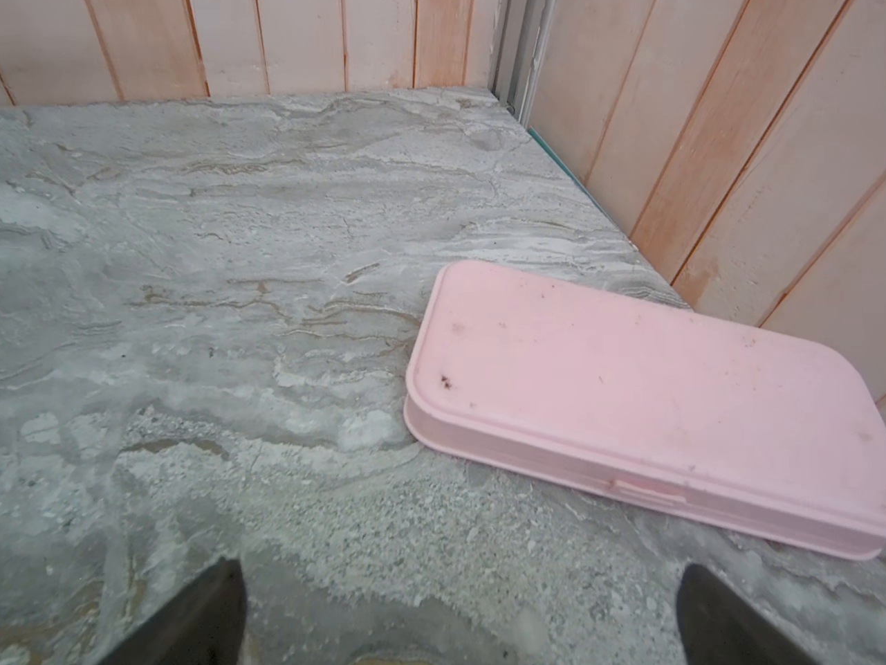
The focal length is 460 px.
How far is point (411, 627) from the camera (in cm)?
15.4
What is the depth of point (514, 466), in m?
0.19
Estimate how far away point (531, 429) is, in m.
0.18
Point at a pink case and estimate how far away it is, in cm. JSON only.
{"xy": [676, 411], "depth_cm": 18.8}
